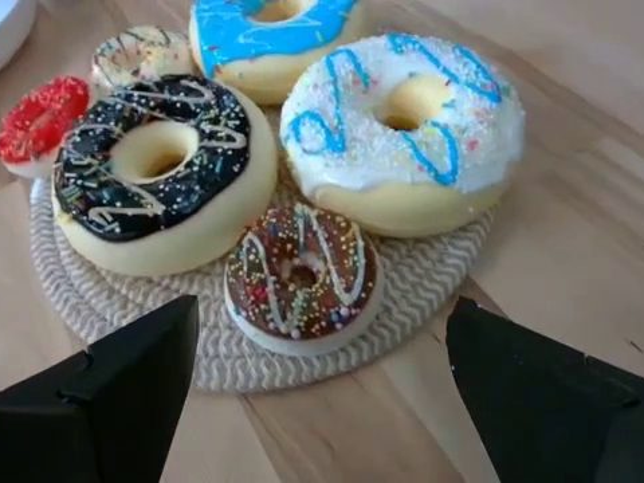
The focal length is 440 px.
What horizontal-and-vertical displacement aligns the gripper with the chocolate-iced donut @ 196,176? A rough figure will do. left 40 mm, then up 29 mm
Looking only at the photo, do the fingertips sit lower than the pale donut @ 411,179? yes
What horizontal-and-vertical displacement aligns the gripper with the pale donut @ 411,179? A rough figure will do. right 24 mm, then up 31 mm
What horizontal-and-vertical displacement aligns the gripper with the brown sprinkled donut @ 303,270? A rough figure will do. left 6 mm, then up 5 mm
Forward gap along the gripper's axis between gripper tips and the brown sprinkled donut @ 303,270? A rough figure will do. approximately 21 mm
